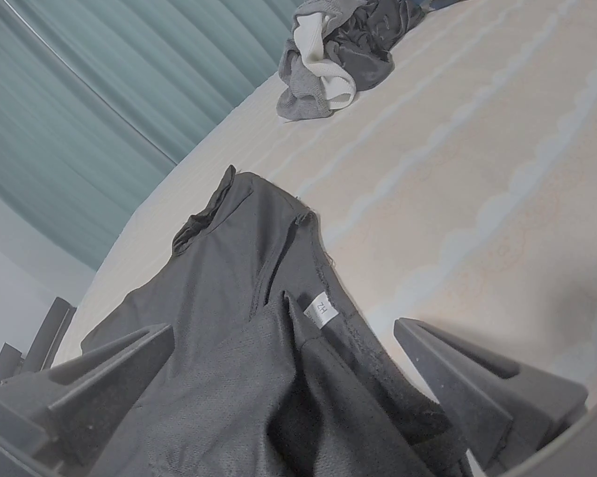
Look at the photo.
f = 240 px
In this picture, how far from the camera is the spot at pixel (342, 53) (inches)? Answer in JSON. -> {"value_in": 11.1}
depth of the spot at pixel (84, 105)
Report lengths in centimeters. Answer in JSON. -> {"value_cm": 117.6}
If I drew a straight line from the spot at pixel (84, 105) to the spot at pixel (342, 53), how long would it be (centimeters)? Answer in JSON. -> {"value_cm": 194.5}
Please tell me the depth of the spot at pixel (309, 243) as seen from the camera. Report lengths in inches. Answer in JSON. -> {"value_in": 7.5}
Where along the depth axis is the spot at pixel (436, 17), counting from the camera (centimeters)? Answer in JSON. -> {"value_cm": 27.8}
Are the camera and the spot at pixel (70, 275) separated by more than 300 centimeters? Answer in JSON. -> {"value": false}
